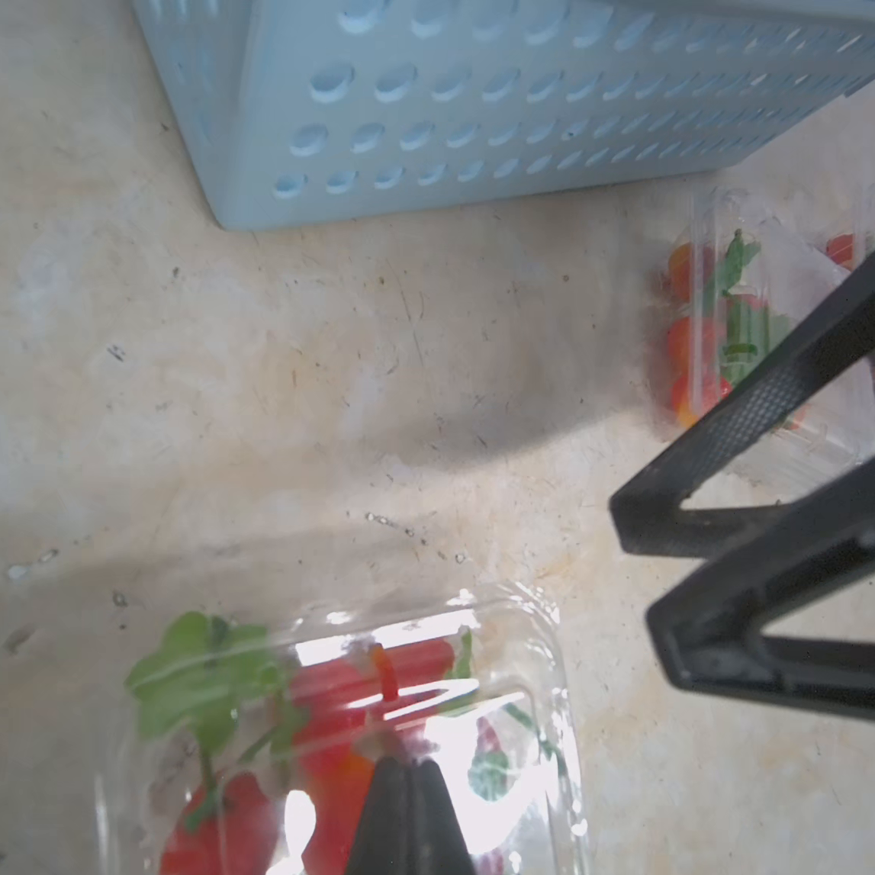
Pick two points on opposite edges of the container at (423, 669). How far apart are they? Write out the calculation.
Actual size ≈ 13.1 cm
Edges: (99, 774), (575, 748)
Apparent size = √((575 - 99)² + (774 - 748)²) = 477 px
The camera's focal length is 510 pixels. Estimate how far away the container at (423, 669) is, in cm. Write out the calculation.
Distance from the camera = focal length × actual size / apparent size = 510 × 13.1 / 477 = 14.0 cm
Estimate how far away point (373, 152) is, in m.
0.122
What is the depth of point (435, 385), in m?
0.158
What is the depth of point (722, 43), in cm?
13.1
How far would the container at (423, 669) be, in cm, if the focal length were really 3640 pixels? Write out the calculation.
Distance from the camera = focal length × actual size / apparent size = 3640 × 13.1 / 477 = 100.0 cm
